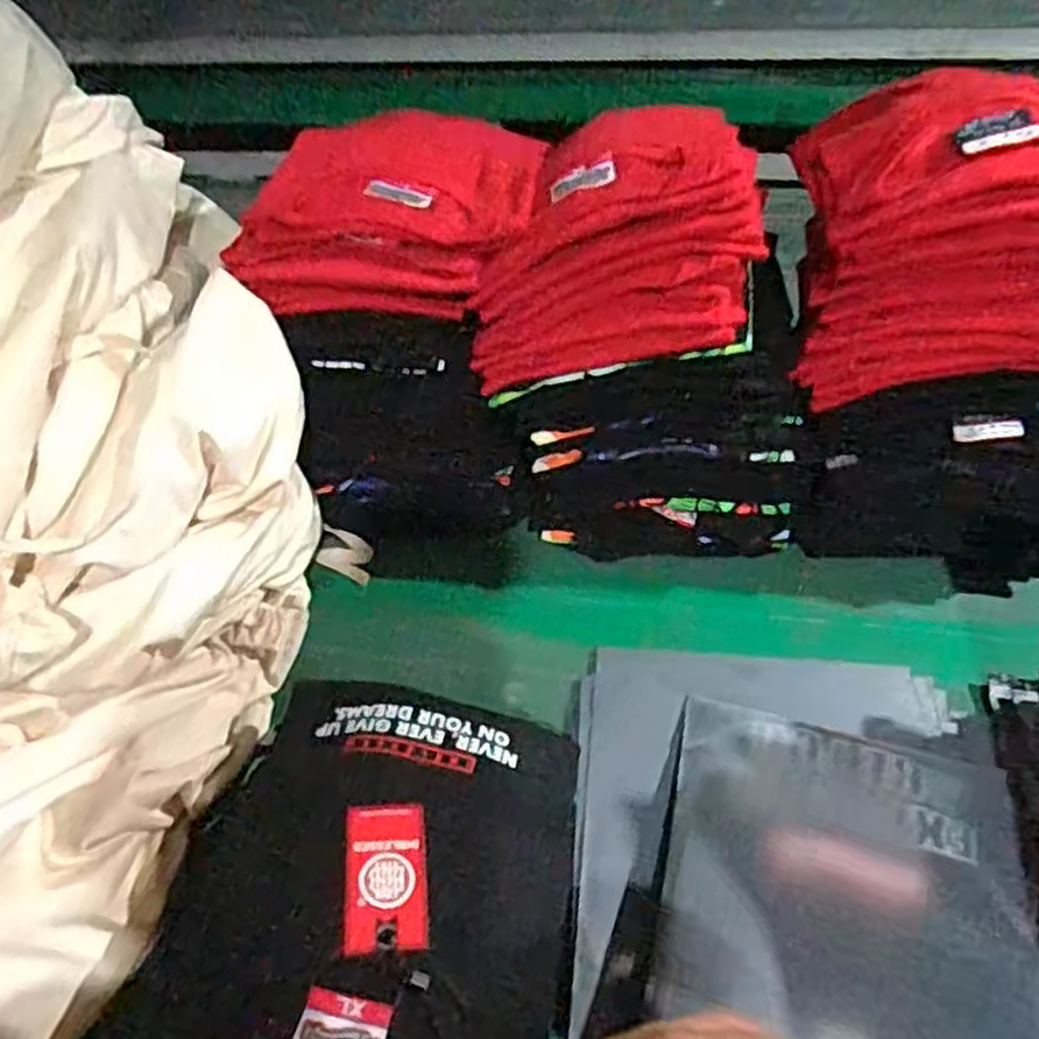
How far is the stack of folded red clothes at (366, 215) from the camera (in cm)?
73.8
